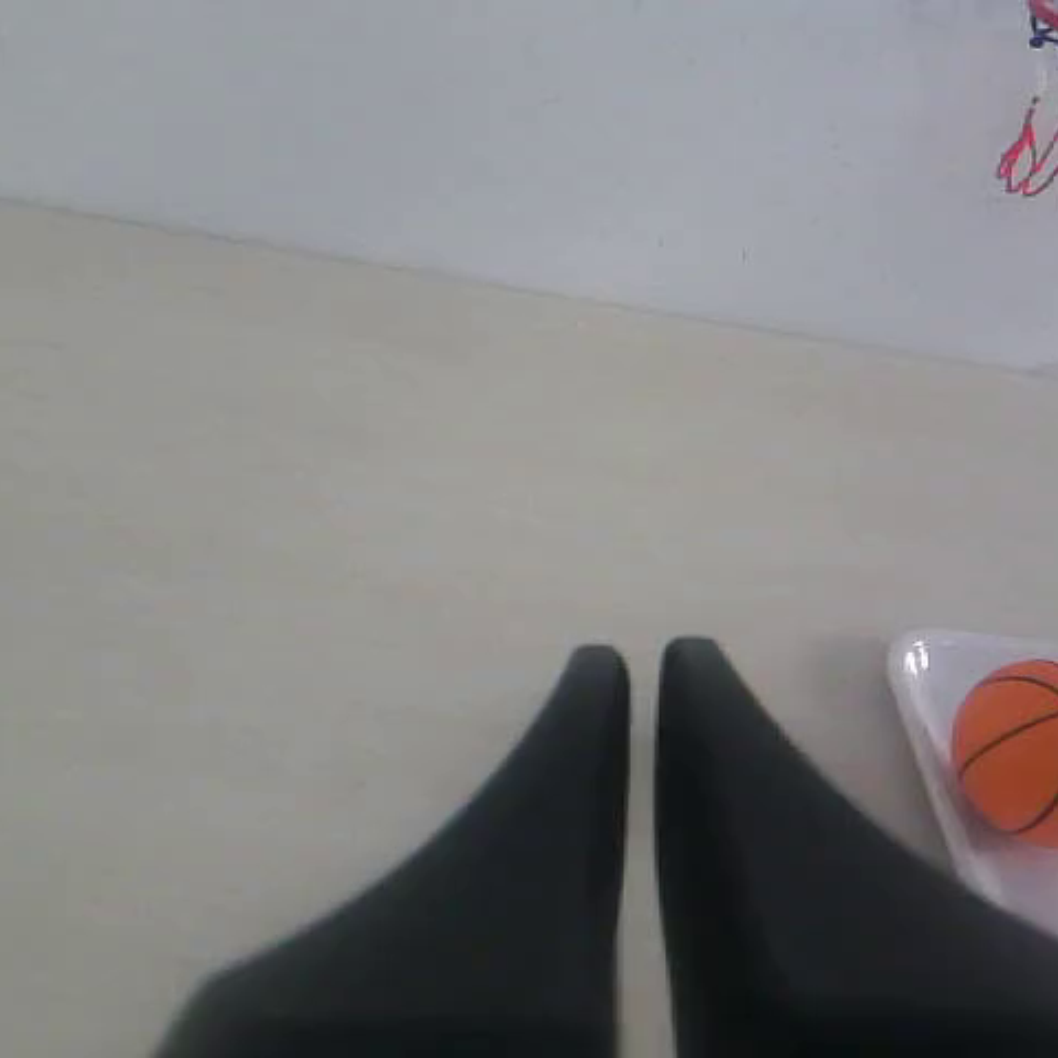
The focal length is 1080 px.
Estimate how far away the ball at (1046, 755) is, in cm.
34.4
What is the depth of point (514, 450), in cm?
52.4
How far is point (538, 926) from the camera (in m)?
0.06
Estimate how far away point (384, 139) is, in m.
0.64
